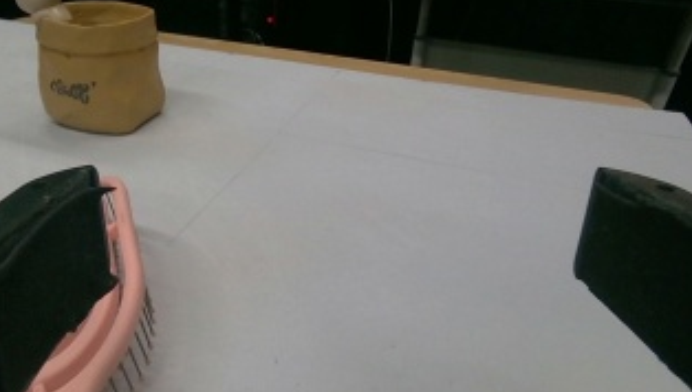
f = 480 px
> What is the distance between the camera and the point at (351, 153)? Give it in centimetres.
31.5
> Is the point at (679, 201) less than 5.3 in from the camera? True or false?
true
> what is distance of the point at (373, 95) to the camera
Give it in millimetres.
400
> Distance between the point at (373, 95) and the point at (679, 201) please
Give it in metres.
0.336
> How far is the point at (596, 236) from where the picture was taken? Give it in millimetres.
87
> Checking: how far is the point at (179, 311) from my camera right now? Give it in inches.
7.6
